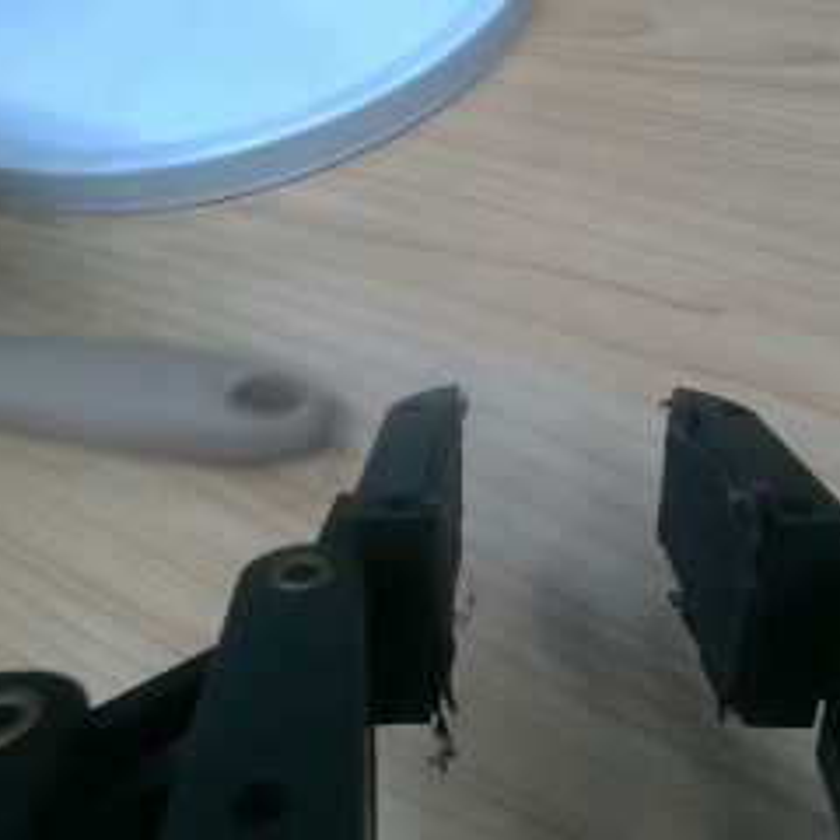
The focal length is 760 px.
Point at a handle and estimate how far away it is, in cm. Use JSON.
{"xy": [141, 397], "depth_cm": 13.9}
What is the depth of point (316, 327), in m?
0.168
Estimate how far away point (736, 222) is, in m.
0.173
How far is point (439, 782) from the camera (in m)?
0.117
